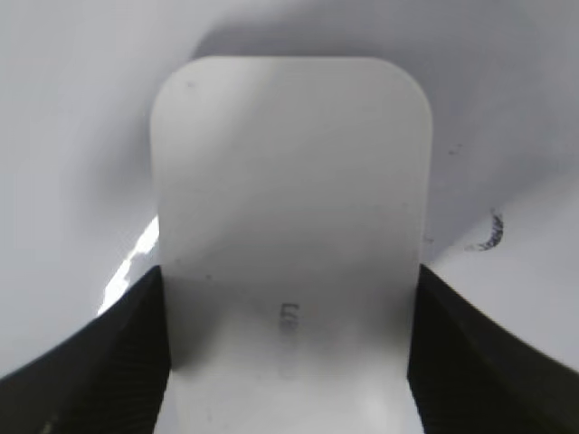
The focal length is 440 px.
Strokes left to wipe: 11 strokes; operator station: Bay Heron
**Question:** If I'm looking through this camera, how far away is the short black marker trace at 497,233?
**Answer:** roughly 14.3cm

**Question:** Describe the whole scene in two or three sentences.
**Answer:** A pale, rounded rectangular object fills the middle of the view, between two dark gripper jaws at the lower edge. Behind it is a light, smooth surface with a bright streak of glare on the left and a few small black marks on the right.

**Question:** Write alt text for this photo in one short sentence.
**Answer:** A close-up of a pale rounded block between two dark gripper jaws, over a light surface with black marks.

**Question:** Distance between the short black marker trace at 497,233 and the eraser at 289,163 please
**Answer:** roughly 8.3cm

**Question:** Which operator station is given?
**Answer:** The operator station is Bay Heron.

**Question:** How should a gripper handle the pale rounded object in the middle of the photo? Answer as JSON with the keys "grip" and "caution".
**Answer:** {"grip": "hold it by its two long sides, with one jaw on each side", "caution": "use moderate force and keep it steady so it does not twist or slip"}

**Question:** How far does point 355,227 lie from the point of view of this shot?
**Answer:** roughly 10.0cm

**Question:** Am I right that point 249,49 is closer to the camera than the eraser at 289,163, or not?
**Answer:** no

